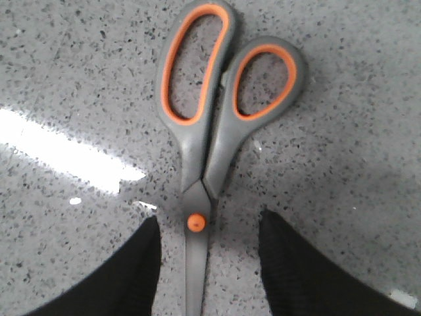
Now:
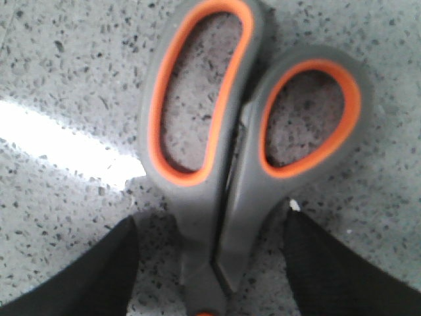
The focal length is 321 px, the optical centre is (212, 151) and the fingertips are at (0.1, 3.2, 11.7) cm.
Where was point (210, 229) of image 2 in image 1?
[201, 155]
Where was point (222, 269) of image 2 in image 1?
[208, 182]
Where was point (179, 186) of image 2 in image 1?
[180, 125]
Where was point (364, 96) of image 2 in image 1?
[300, 69]
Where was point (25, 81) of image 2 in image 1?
[79, 56]
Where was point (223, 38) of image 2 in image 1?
[210, 31]
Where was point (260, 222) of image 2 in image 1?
[233, 151]
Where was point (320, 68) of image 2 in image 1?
[272, 51]
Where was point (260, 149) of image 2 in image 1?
[233, 101]
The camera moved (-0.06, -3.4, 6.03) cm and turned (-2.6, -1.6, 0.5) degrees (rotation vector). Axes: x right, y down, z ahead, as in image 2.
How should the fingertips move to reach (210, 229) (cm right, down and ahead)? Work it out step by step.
In image 1: (201, 155)
Lens distortion: small
Without the rotation = (201, 155) rotated by (2.6, 1.6, -0.5) degrees = (210, 140)
Shift in y = 140 - 229 = -89 px
Pixels from centre = 140 - 151 = -11 px
Depth = (focal length * move down - pixels from centre * move ahead) / shift = (321 * (-3.4) - (-11) * 6.03) / (-89) = (-1091.4 - (-66.33)) / (-89) = -1025.07 / (-89) = 11.5 cm
Right of the camera = (x - centre x) * depth / focal length = (210 - 212) * 11.5 / 321 = -0.1 cm
Down from the camera = (y - centre y) * depth / focal length = (229 - 151) * 11.5 / 321 = 2.8 cm
From the fingertips = (right, down, depth) - fingertips = (-0.1, 2.8, 11.5) - (0.1, 3.2, 11.7) = (-0.2, -0.4, -0.2) cm
Between the fingers? yes
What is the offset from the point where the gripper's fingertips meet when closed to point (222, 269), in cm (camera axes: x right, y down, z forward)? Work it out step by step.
In image 1: (208, 182)
Lens distortion: small
Without the rotation = (208, 182) rotated by (2.6, 1.6, -0.5) degrees = (217, 167)
Shift in y = 167 - 269 = -102 px
Pixels from centre = 167 - 151 = 16 px
Depth = (focal length * move down - pixels from centre * move ahead) / shift = (321 * (-3.4) - 16 * 6.03) / (-102) = (-1091.4 - 96.48) / (-102) = -1187.88 / (-102) = 11.6 cm
Right of the camera = (x - centre x) * depth / focal length = (222 - 212) * 11.6 / 321 = 0.4 cm
Down from the camera = (y - centre y) * depth / focal length = (269 - 151) * 11.6 / 321 = 4.3 cm
From the fingertips = (right, down, depth) - fingertips = (0.4, 4.3, 11.6) - (0.1, 3.2, 11.7) = (0.3, 1.1, -0.1) cm
Between the fingers? maybe
